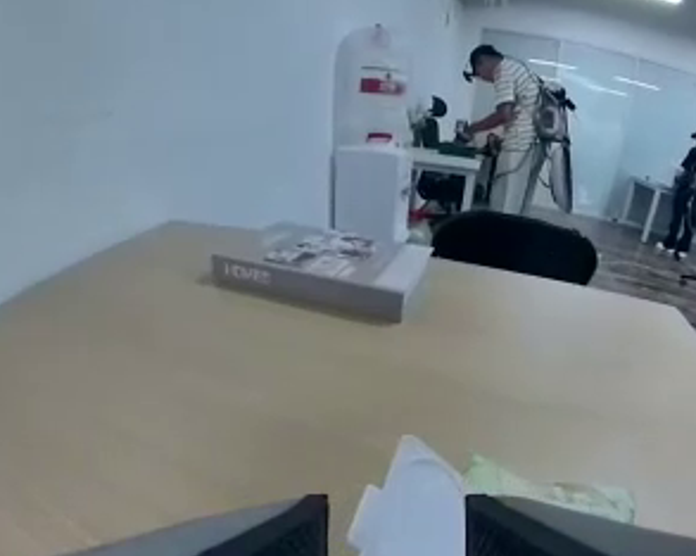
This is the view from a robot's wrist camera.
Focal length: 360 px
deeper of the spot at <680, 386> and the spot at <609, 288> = the spot at <609, 288>
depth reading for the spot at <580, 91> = 3.74 metres
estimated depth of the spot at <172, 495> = 0.21 metres
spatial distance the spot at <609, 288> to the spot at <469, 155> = 1.49 metres
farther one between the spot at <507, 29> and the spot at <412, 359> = the spot at <507, 29>
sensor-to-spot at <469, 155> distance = 2.48 metres
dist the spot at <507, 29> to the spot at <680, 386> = 5.05 metres
